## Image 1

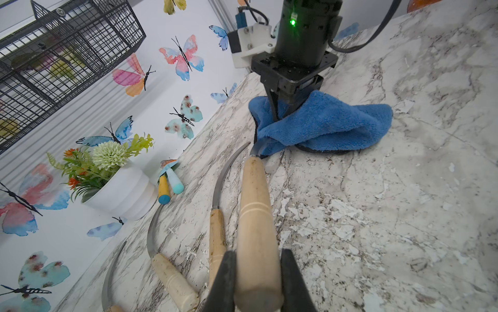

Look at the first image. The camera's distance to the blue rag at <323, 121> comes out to 20.5 cm.
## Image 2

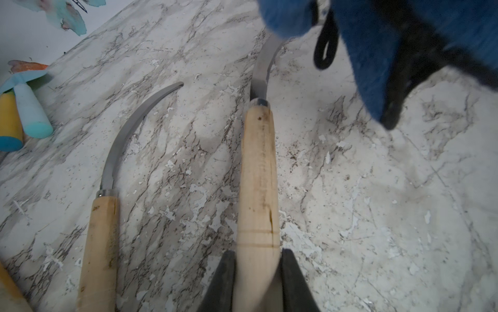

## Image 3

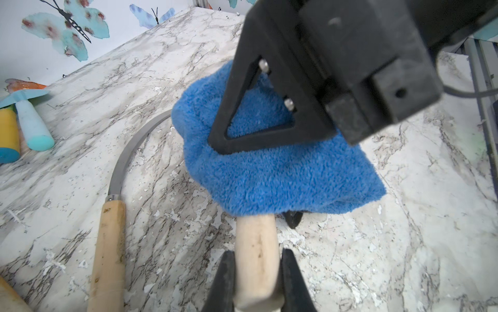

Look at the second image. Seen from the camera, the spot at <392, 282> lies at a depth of 12.6 cm.
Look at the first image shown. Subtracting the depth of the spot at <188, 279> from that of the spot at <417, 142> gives -5.1 cm.
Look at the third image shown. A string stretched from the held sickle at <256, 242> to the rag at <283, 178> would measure 3.3 cm.
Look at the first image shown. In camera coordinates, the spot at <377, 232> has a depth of 16.8 cm.
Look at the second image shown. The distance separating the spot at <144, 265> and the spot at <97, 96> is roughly 25.2 cm.
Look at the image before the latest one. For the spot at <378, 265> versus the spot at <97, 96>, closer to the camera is the spot at <378, 265>.
